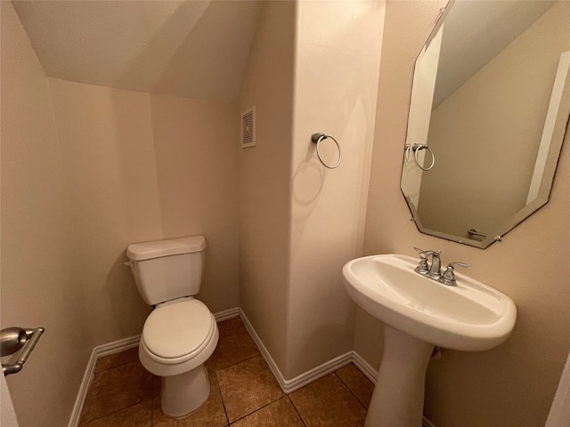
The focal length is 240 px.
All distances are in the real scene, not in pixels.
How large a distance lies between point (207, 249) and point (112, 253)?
57 cm

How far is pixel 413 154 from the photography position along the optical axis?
110 centimetres

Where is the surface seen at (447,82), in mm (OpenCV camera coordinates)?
(680, -550, 992)

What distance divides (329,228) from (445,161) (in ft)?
1.92

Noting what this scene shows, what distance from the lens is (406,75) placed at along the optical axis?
1.09m

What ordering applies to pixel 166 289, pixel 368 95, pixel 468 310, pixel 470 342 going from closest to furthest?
pixel 470 342 → pixel 468 310 → pixel 368 95 → pixel 166 289

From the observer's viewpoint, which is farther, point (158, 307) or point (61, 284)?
point (158, 307)

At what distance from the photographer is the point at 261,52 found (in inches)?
47.9

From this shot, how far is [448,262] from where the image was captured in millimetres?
1018

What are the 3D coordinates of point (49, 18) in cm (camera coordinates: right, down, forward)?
(-99, -82, 99)

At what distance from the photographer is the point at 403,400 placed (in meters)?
0.96

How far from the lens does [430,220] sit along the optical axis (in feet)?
3.49

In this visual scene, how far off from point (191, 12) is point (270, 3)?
37 centimetres

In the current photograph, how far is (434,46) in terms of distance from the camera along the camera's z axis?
100 cm

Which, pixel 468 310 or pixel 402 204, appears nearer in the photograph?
pixel 468 310

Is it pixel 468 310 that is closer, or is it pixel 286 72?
pixel 468 310

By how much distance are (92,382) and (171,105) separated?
1.70 metres

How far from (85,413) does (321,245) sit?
1474 millimetres

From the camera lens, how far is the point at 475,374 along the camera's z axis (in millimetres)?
955

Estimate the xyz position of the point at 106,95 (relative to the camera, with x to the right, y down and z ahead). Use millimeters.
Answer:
(-983, -650, 1305)

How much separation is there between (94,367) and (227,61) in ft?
6.62

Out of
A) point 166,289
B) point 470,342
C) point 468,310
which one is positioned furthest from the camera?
point 166,289

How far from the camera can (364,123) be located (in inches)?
47.9
